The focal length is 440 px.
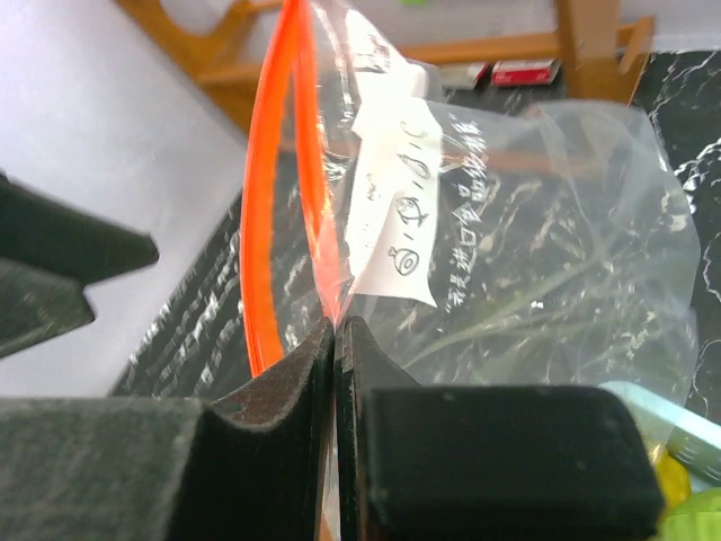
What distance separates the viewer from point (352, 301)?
0.145 m

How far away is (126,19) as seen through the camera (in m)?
0.544

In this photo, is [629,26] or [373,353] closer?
[373,353]

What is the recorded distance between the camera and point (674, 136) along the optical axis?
1.301ft

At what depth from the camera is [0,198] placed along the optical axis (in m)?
0.198

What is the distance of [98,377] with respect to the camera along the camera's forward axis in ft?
2.153

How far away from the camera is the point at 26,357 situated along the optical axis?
581 mm

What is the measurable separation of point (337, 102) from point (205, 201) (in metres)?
0.578

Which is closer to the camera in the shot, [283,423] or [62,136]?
[283,423]

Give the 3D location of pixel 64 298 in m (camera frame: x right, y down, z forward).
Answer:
(-0.087, 0.007, 0.129)

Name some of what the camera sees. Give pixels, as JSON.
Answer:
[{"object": "zipper", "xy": [268, 193]}, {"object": "white label", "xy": [393, 203]}]

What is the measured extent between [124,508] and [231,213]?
0.689 metres

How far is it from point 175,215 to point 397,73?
569 millimetres

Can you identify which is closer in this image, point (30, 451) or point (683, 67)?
point (30, 451)

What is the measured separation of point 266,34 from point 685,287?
568 mm

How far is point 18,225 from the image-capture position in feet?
0.664

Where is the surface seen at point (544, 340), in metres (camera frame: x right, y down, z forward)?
(0.125, 0.045, 0.301)

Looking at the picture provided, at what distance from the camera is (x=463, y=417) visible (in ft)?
0.109
